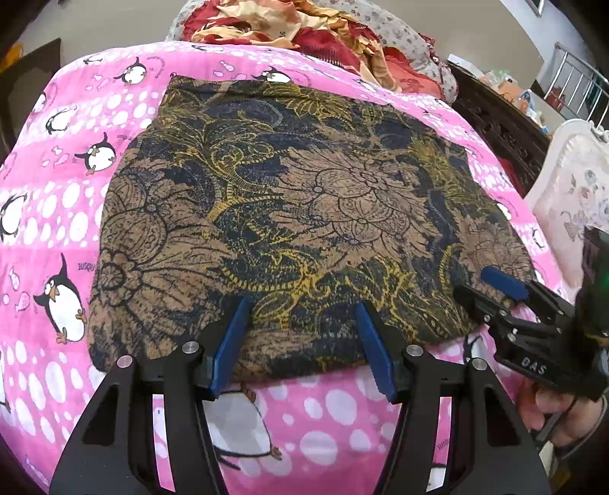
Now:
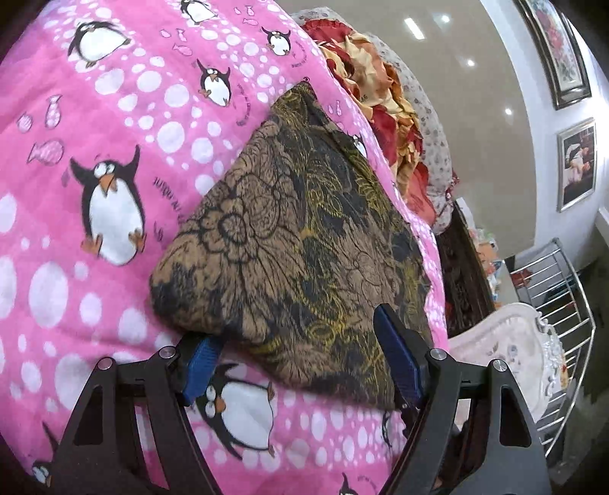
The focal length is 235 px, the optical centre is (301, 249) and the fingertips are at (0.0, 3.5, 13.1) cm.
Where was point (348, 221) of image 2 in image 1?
[287, 153]
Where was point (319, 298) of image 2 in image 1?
[260, 268]
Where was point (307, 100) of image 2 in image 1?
[186, 87]
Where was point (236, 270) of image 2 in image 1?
[123, 311]
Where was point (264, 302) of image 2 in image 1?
[167, 320]
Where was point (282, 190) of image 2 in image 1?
[156, 199]
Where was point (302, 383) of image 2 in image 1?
[257, 373]
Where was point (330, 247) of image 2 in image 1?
[266, 196]
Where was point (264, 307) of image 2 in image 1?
[167, 325]
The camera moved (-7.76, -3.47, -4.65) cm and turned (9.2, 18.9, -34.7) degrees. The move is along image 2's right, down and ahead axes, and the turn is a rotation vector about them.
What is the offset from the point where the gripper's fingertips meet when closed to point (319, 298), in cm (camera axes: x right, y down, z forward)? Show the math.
Same point in image 1: (260, 268)
Lens distortion: small
Corrected for the turn = (260, 268) rotated by (-9.2, -18.9, 34.7) degrees = (159, 253)
Disparity in x = 159 - 319 = -160 px
Pixels from centre = 159 - 301 = -142 px
Depth = (focal length · move right - pixels from centre · move ahead) / disparity = (235 · (-7.76) - (-142) · (-4.65)) / (-160) = (-1823.6 - 660.3) / (-160) = -2483.9 / (-160) = 15.5 cm
Right of the camera = (x - centre x) · depth / focal length = (319 - 301) · 15.5 / 235 = 1.2 cm
Down from the camera = (y - centre y) · depth / focal length = (298 - 249) · 15.5 / 235 = 3.2 cm
Offset = (right, down, depth) - fingertips = (1.2, 3.2, 15.5) - (0.0, 3.5, 13.1) = (1.2, -0.3, 2.4) cm
Between the fingers? no
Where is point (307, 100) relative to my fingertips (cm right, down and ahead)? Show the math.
Same point in image 1: (186, 87)
Lens distortion: significant, but it mostly cancels in the depth
Corrected for the turn = (186, 87) rotated by (-9.2, -18.9, 34.7) degrees = (214, 59)
Disparity in x = 214 - 307 = -93 px
Pixels from centre = 214 - 301 = -87 px
Depth = (focal length · move right - pixels from centre · move ahead) / disparity = (235 · (-7.76) - (-87) · (-4.65)) / (-93) = (-1823.6 - 404.55) / (-93) = -2228.15 / (-93) = 24.0 cm
Right of the camera ≈ 0.7 cm
Down from the camera ≈ -17.8 cm
Offset = (right, down, depth) - fingertips = (0.7, -17.8, 24.0) - (0.0, 3.5, 13.1) = (0.7, -21.3, 10.9) cm
Between the fingers? no
